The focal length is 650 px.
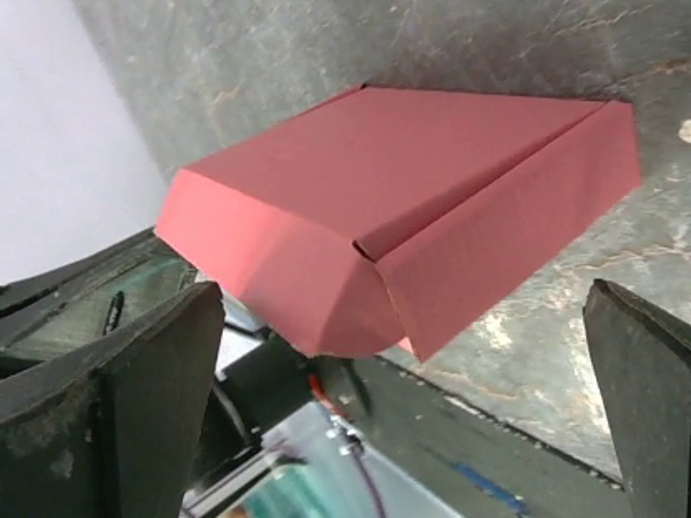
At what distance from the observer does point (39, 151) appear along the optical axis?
0.709 meters

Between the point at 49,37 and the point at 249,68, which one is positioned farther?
the point at 49,37

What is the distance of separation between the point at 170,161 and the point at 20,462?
58.2cm

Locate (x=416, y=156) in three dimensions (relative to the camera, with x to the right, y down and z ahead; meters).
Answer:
(0.018, -0.026, 0.163)

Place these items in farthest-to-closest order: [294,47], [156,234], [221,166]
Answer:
[294,47], [156,234], [221,166]

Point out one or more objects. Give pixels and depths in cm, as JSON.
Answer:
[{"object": "paper box", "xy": [414, 216], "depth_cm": 13.5}]

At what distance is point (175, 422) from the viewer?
0.125 m

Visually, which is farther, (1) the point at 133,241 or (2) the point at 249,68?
(2) the point at 249,68

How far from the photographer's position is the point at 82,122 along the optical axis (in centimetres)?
72.1

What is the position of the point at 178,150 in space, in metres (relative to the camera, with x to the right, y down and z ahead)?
(-0.146, -0.096, 0.582)

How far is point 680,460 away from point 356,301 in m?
0.064

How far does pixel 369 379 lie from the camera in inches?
17.87

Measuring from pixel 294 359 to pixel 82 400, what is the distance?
44.3cm

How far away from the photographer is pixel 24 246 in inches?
28.37

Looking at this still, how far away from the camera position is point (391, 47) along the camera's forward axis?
23.0cm

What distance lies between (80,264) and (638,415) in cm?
20.2

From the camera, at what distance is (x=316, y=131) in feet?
0.704

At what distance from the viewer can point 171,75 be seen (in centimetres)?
48.1
